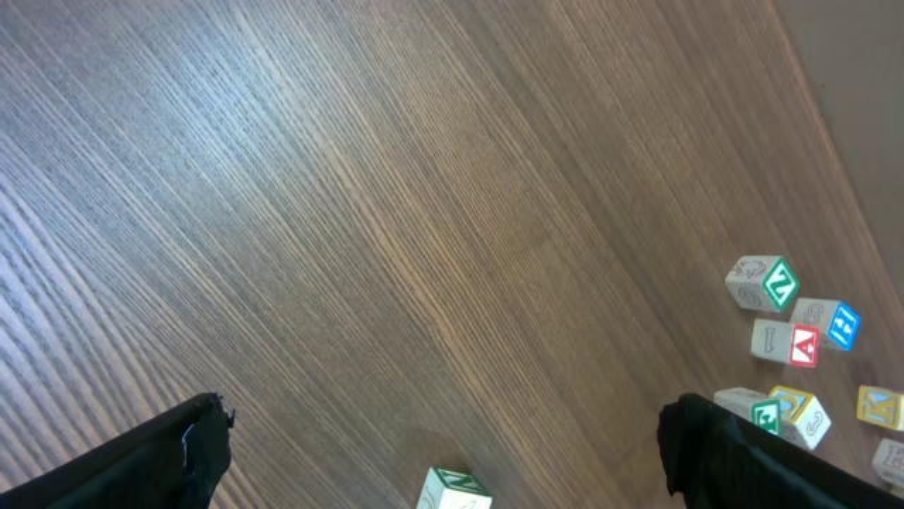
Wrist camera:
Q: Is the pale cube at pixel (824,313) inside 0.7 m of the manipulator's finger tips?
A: yep
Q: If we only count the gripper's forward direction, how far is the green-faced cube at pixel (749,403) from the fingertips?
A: 0.169 m from the fingertips.
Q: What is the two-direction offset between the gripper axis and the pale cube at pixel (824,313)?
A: Shift 0.285 m right and 0.120 m down.
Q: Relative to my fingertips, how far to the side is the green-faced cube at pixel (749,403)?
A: Around 0.207 m right.
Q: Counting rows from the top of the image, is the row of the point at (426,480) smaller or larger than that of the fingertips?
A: The row number is larger for the point at (426,480).
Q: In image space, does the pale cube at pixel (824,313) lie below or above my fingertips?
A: In the picture, the pale cube at pixel (824,313) is above the fingertips.
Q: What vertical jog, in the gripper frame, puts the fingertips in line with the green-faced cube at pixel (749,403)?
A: Move the gripper 0.159 m down.
